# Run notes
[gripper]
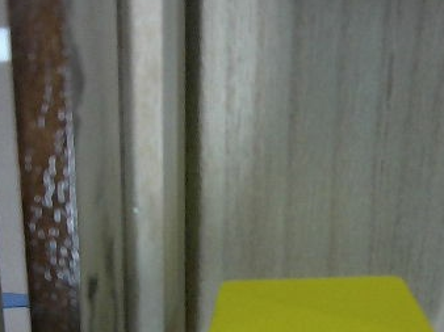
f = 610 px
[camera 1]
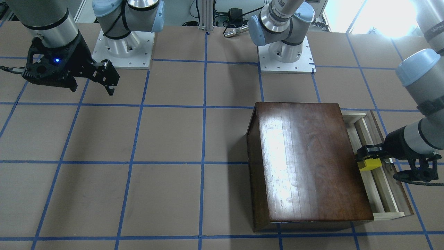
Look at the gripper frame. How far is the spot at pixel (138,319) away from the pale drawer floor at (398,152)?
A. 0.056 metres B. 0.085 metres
B
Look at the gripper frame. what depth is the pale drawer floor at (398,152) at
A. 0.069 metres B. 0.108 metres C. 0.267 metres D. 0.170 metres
D
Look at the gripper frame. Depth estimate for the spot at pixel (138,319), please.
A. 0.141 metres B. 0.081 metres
A
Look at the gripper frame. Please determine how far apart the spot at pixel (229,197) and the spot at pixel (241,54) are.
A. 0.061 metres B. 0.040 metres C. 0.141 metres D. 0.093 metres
B
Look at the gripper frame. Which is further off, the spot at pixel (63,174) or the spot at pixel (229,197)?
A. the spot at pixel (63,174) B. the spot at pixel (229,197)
B
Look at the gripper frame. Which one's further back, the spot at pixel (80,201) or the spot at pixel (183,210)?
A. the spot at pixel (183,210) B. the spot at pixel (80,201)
A
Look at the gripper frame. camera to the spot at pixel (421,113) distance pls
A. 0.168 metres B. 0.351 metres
A
